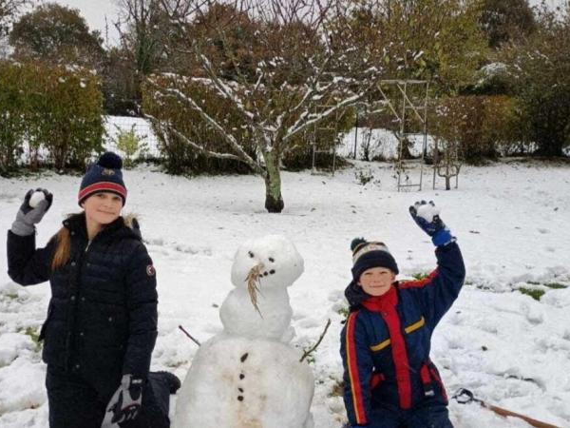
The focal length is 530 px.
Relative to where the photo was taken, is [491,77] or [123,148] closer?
[123,148]

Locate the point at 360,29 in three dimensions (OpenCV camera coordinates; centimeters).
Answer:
(123, -300, 869)

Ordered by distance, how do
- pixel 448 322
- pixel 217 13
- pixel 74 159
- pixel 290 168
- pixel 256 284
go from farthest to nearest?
pixel 290 168 > pixel 74 159 > pixel 217 13 > pixel 448 322 > pixel 256 284

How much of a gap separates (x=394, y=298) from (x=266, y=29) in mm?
7021

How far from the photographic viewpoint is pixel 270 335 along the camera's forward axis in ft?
7.57

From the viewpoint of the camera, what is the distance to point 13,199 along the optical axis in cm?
838

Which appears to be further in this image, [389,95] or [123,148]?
[389,95]

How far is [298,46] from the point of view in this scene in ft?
26.4

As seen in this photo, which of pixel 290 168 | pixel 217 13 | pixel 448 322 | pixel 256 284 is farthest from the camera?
pixel 290 168

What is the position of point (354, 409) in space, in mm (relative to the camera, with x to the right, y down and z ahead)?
(307, 859, 2342)

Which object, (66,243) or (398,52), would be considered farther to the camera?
(398,52)

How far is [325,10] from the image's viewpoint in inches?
295

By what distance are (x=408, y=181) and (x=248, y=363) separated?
11.7m

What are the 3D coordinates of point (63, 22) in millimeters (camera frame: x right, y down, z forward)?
(-10433, -9005, 24941)

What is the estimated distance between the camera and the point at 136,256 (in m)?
2.31

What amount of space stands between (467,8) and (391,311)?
57.5 feet

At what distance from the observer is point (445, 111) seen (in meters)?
16.0

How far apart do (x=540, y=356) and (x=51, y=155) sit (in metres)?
10.3

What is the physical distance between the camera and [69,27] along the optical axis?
82.4 ft

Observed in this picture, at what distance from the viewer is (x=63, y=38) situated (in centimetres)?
2469

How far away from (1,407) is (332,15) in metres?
7.64

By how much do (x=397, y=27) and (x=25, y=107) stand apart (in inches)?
280

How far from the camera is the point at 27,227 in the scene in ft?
7.93
